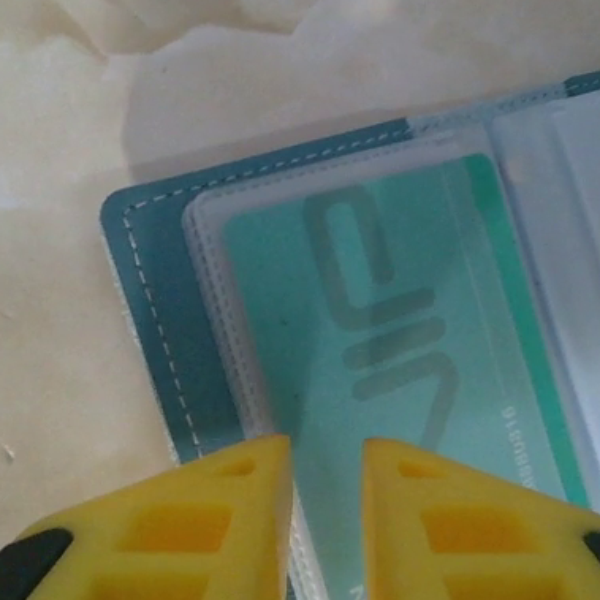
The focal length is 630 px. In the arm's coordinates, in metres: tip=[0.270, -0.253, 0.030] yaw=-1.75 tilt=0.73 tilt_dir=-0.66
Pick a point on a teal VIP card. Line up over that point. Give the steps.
Teal VIP card: at (383, 287)
Where the gripper would land: (308, 459)
Offset right in the image ≈ 0.013 m
Offset up in the image ≈ 0.029 m
Image right, in the arm's axes = (cos(yaw), sin(yaw)) = (cos(-1.75), sin(-1.75)) = (-0.178, -0.984)
Image up, in the arm's axes = (-sin(yaw), cos(yaw)) = (0.984, -0.178)
Move = offset right × image right + offset up × image up = 0.013 × (-0.178, -0.984) + 0.029 × (0.984, -0.178) = (0.026, -0.018) m
Goal = tip + move = (0.270, -0.253) + (0.026, -0.018) = (0.296, -0.271) m
Length of the move = √(0.026² + (-0.018)²) = 0.032 m
Lined up to begin with (within 0.02 m)? 0.032 ≥ 0.02, so no
